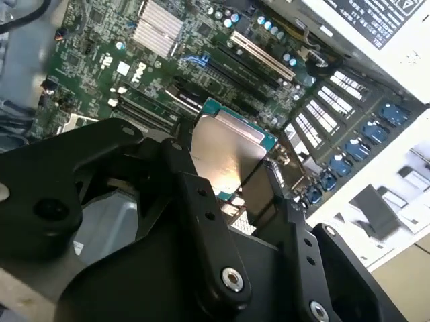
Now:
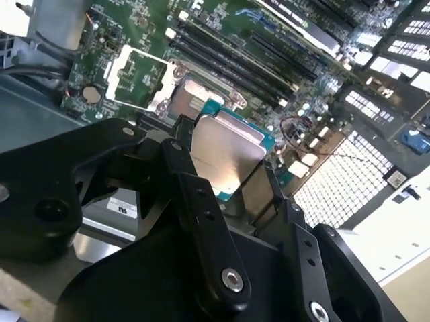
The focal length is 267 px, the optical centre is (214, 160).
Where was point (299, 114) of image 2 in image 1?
hidden
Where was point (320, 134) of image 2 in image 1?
hidden
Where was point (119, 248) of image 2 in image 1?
hidden
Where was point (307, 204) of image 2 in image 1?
hidden
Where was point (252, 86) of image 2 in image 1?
hidden
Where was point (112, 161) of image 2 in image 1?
on the gripper
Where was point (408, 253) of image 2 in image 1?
hidden
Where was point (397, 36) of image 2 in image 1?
[302, 109]
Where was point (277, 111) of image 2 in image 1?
hidden
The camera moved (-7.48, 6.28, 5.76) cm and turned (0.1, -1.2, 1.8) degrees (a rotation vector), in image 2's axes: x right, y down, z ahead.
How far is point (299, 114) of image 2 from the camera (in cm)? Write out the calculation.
In image 1: hidden, so can't triangulate
Depth by eye: about 32.1 cm
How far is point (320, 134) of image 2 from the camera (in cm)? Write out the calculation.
In image 1: hidden, so can't triangulate
Depth by eye: about 32.8 cm
